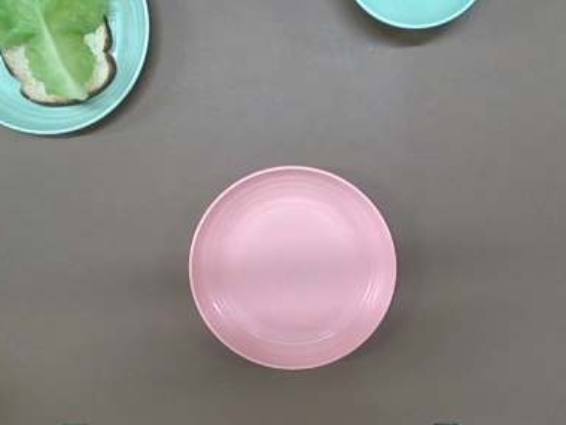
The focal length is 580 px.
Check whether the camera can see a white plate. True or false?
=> False
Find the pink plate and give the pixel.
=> (292,269)
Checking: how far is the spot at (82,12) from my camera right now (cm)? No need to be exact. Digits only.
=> 53
